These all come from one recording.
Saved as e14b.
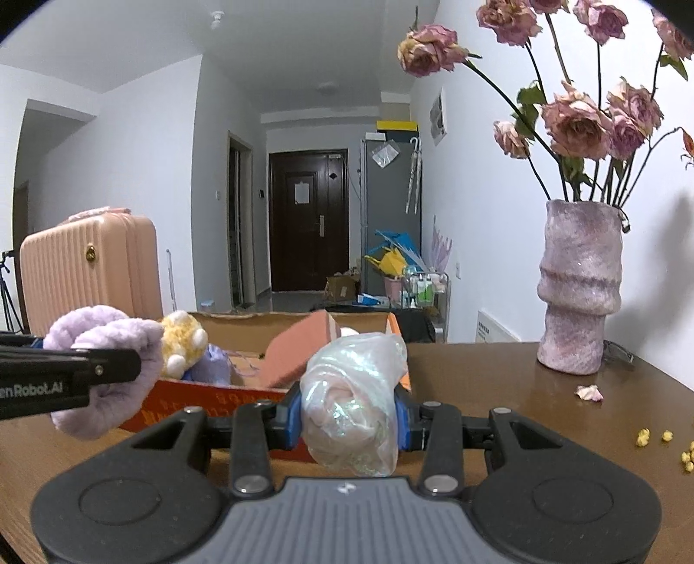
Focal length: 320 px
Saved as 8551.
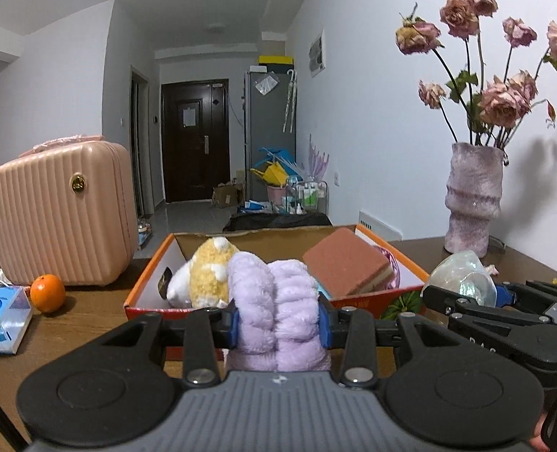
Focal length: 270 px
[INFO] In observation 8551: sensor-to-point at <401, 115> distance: 1037 millimetres.
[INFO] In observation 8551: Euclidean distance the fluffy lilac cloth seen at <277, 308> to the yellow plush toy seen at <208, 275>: 150 millimetres.
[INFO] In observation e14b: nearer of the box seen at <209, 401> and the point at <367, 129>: The box seen at <209, 401>.
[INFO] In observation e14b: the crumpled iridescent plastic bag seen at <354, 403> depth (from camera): 115 millimetres.
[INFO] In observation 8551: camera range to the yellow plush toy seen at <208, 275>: 259 millimetres.
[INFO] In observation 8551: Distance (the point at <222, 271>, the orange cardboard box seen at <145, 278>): 106 millimetres.
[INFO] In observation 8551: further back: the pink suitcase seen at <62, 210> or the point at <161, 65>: The point at <161, 65>.
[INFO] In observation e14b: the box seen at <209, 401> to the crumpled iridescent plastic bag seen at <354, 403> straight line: 174 millimetres.
